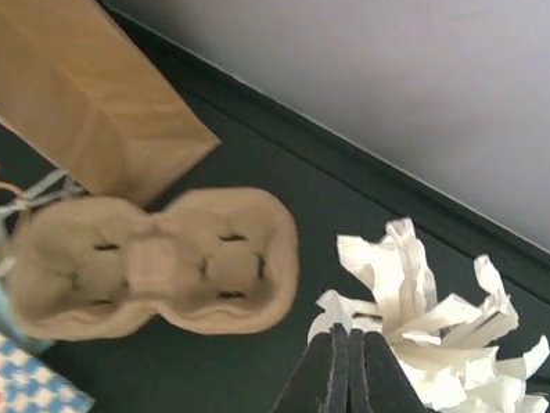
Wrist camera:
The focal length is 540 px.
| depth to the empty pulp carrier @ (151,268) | 414 mm. |
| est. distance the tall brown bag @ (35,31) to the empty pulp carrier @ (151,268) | 179 mm. |
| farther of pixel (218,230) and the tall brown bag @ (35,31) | Pixel (218,230). |
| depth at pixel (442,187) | 505 mm. |
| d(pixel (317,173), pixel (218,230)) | 110 mm. |
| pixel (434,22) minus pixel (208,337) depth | -153 mm. |
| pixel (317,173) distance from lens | 499 mm. |
